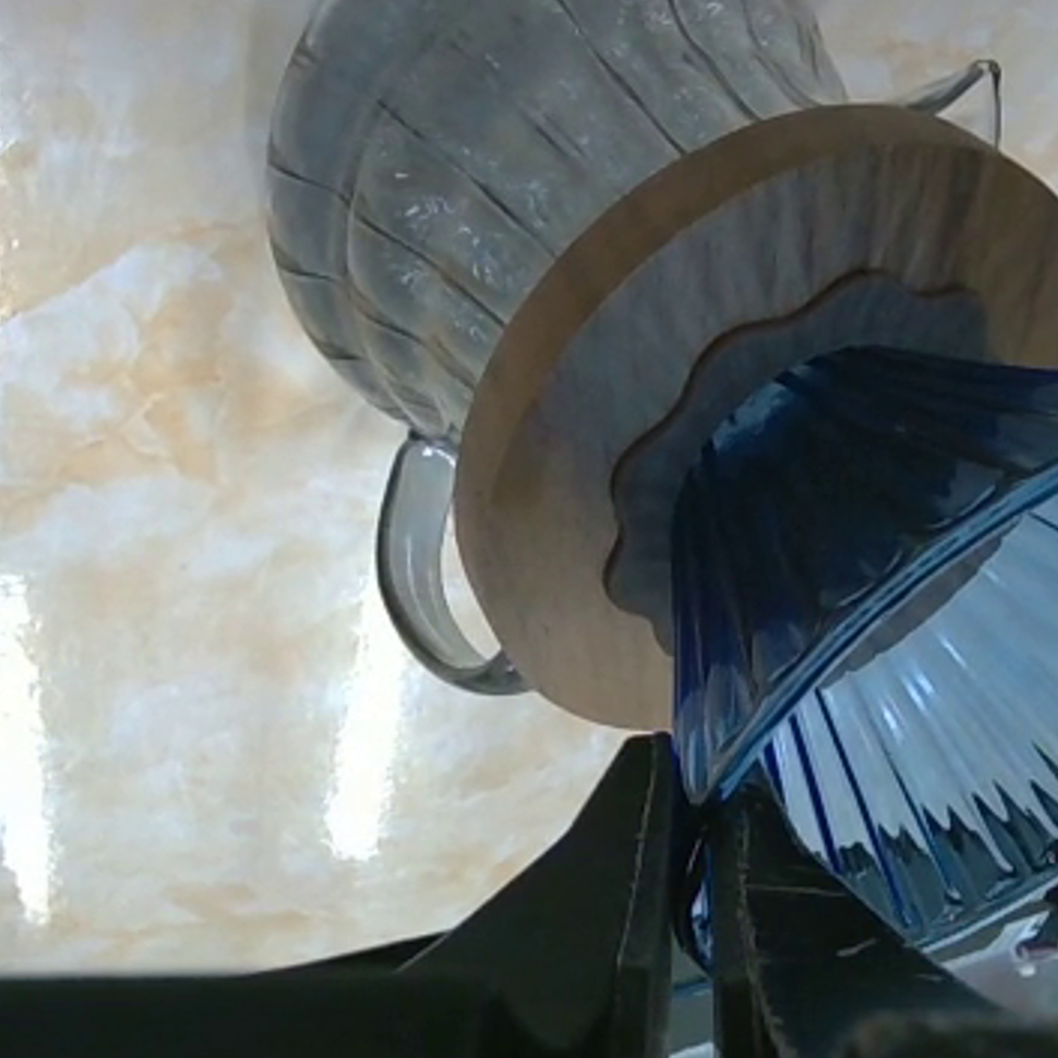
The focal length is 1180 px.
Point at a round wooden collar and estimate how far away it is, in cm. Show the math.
Pixel: (822, 232)
Edges: (480, 604), (999, 156)
Span in pixels = √((999 - 480)² + (604 - 156)²) = 686 px
True span ≈ 8.6 cm
Depth = focal length × true span / span in pixels = 1180 × 8.6 / 686 = 14.8 cm
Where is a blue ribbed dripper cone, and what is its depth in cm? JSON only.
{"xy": [948, 639], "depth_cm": 18.1}
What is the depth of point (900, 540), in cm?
11.1
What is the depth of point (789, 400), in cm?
14.9
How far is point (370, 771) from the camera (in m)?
0.333
